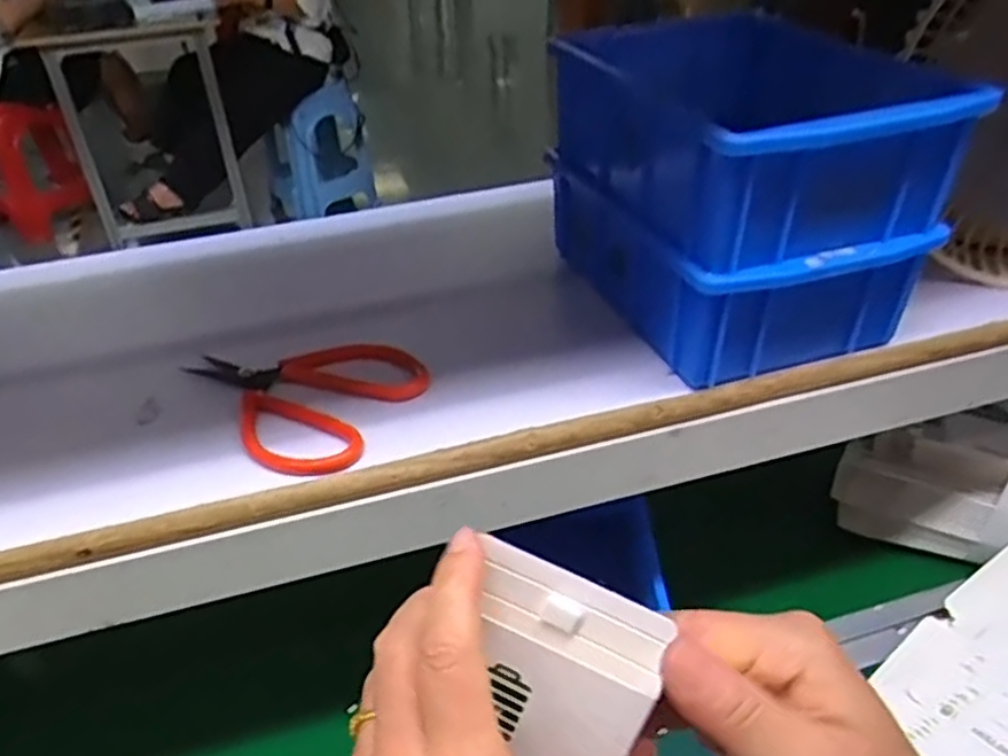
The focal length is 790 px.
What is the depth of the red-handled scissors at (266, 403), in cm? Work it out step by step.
Edge pixels: (188, 373), (412, 354)
Real size across the line of sight ≈ 11.4 cm
Size in the image = √((412 - 188)² + (373 - 354)²) = 225 px
Depth = focal length × real size / size in the image = 790 × 11.4 / 225 = 40.0 cm
